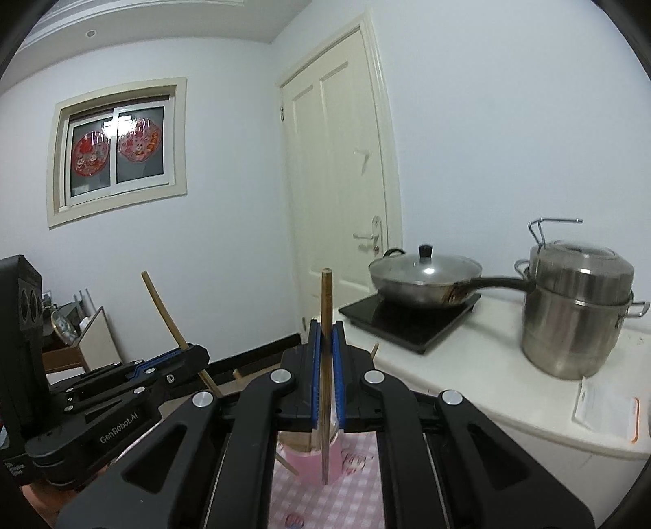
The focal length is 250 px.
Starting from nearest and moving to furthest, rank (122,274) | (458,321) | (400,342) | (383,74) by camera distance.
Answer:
1. (400,342)
2. (458,321)
3. (383,74)
4. (122,274)

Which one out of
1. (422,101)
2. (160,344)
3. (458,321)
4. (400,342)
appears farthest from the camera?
(160,344)

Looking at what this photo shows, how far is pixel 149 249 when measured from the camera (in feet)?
4.199

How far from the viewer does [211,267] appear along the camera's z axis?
1.530 m

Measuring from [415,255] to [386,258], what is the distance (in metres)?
0.095

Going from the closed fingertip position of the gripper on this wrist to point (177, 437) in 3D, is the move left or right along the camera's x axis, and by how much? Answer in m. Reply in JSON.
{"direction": "left", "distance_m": 0.044}

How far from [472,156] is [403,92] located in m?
0.391

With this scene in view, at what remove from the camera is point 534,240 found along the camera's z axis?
0.554 m

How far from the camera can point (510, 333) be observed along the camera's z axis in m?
0.495

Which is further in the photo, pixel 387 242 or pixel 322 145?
pixel 322 145

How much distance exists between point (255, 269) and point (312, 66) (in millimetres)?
1399

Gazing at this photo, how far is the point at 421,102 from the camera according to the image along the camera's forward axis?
2.448 ft

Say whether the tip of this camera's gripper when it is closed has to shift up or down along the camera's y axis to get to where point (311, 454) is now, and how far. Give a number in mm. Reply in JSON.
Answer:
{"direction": "down", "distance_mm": 198}

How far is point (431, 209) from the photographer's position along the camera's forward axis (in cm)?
85.1

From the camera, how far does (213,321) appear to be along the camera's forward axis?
157.3 centimetres

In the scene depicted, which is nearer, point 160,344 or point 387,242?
point 387,242

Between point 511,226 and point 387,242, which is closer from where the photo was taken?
point 511,226

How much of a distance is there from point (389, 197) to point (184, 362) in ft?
3.249

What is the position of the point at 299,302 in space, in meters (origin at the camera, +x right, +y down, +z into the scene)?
(-0.185, 0.282, 1.872)

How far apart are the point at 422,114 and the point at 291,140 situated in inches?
38.56

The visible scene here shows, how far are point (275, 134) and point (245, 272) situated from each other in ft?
3.316

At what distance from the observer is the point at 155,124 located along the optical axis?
1.208 m

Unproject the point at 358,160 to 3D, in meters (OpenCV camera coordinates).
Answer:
(0.158, -0.486, 1.087)

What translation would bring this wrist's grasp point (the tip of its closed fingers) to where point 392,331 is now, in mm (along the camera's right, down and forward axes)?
(153, 114, 417)

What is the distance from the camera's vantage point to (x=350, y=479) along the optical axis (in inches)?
11.08

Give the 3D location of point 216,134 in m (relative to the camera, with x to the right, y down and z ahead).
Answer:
(-0.716, -0.866, 1.397)

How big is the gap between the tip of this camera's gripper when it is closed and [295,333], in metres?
1.918
